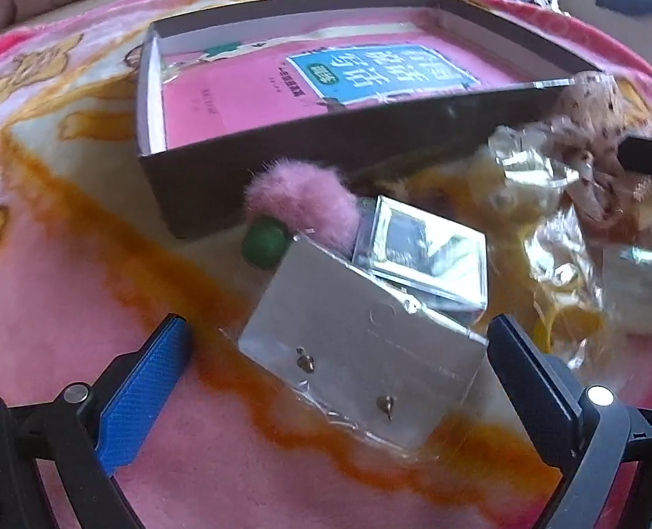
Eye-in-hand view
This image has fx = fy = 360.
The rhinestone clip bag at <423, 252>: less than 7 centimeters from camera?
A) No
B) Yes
A
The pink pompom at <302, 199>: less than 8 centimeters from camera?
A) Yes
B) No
B
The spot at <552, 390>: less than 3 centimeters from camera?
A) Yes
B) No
B
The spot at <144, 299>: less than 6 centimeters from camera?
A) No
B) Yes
A
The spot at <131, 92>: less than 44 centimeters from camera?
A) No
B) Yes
B
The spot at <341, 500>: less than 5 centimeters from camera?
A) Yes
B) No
B
